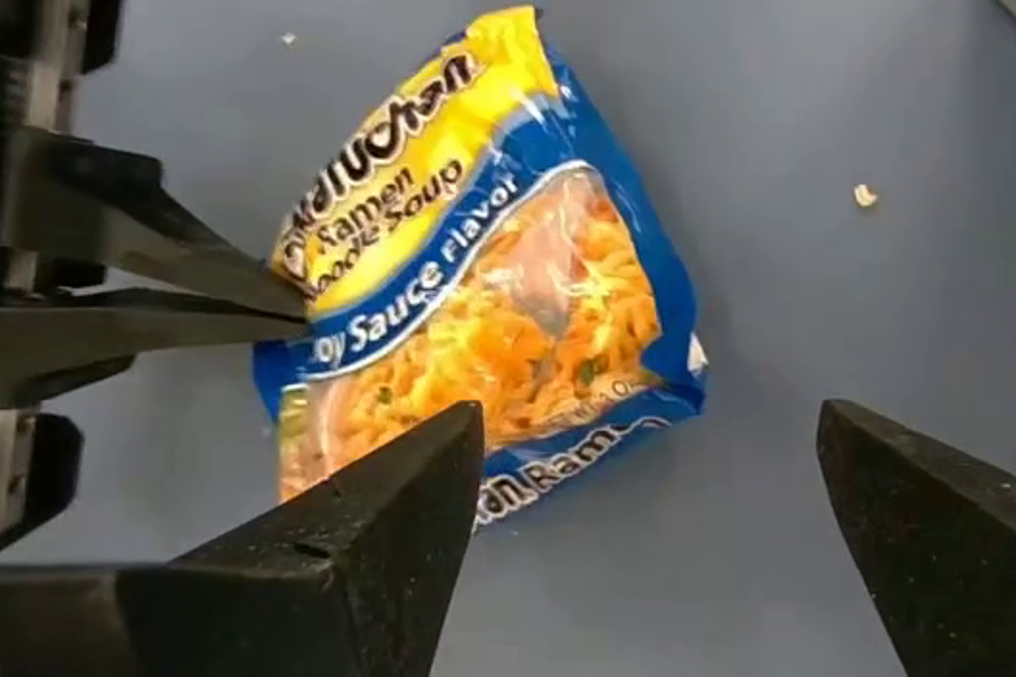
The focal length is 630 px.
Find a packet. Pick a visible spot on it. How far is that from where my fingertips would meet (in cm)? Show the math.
Where the fingertips would meet: at (664, 436), depth ≈ 10.9 cm
Packet: at (476, 254), depth ≈ 15.3 cm
Ahead = object depth - fingertip depth = 15.3 - 10.9 = 4.4 cm
Right of the fingertips ≈ -4.1 cm
Down from the fingertips ≈ -3.7 cm
Total distance = √(ahead² + right² + down²) = √(4.4² + (-4.1)² + (-3.7)²) = 7.1 cm
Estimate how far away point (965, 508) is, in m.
0.071
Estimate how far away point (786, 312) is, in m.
0.160
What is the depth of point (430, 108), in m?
0.164
